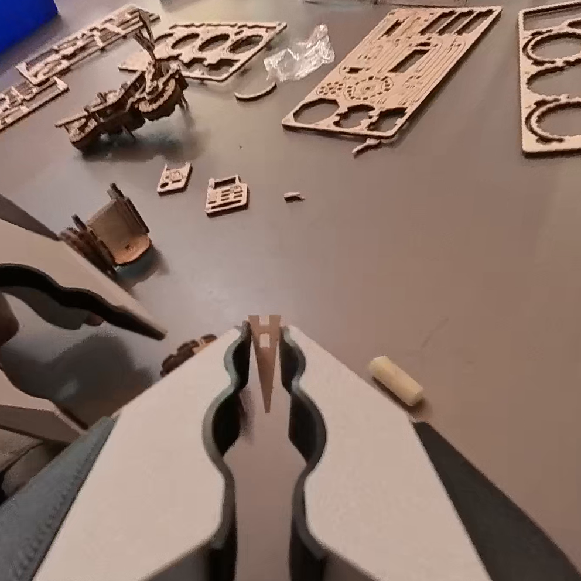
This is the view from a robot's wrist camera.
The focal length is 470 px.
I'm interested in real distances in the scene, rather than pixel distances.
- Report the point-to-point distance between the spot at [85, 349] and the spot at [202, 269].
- Somewhere around 83 mm.
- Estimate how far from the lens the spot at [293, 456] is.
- Maybe 192 mm.
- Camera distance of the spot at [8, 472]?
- I'd estimate 231 mm.
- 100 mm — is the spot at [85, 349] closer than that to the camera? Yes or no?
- no
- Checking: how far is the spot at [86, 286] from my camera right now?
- Maybe 214 mm.
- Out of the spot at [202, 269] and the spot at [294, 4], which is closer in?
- The spot at [202, 269] sits closer.
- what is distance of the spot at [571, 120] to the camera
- The spot at [571, 120] sits about 297 mm away.
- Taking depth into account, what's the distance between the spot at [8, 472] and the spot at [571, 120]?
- Roughly 368 mm in a straight line.
